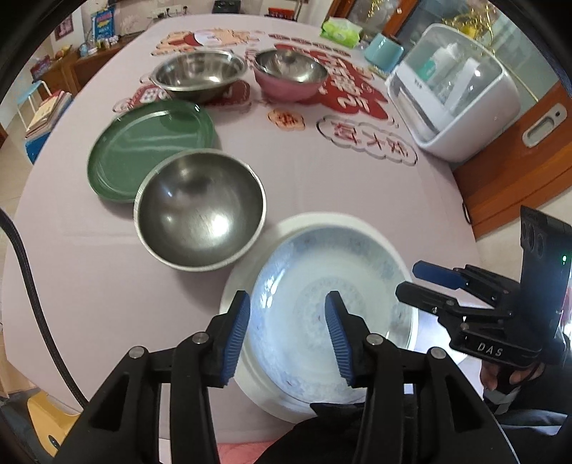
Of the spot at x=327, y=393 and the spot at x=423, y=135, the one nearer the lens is the spot at x=327, y=393.
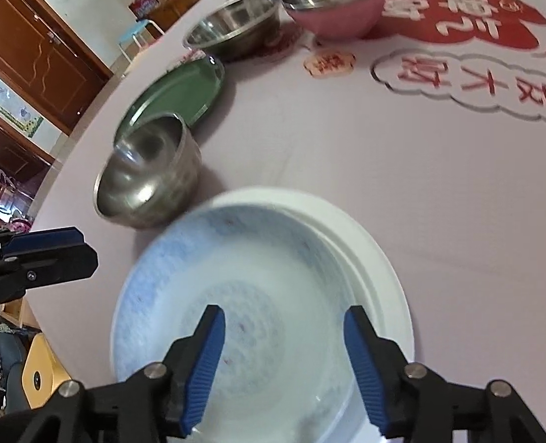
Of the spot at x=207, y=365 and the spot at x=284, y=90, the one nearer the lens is the spot at x=207, y=365.
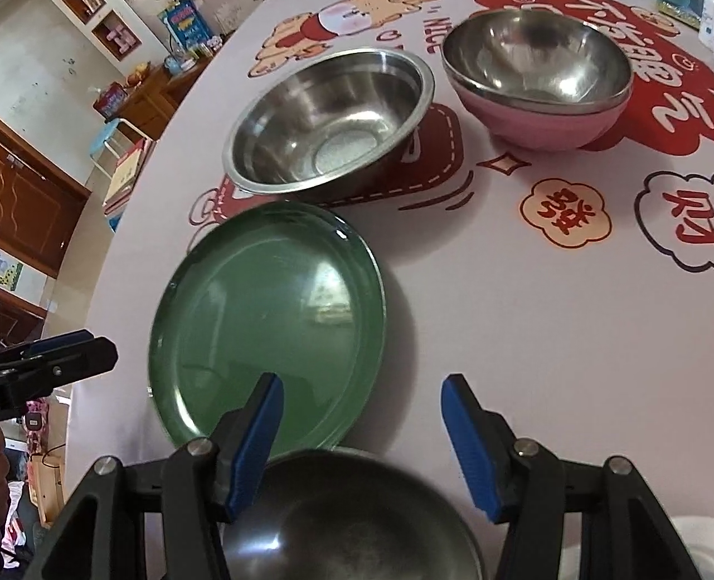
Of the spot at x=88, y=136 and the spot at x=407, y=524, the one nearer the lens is the spot at x=407, y=524.
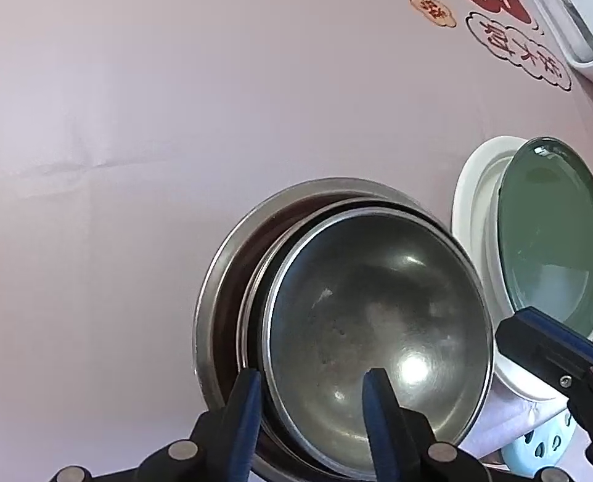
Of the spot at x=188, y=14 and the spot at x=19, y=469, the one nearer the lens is the spot at x=19, y=469.
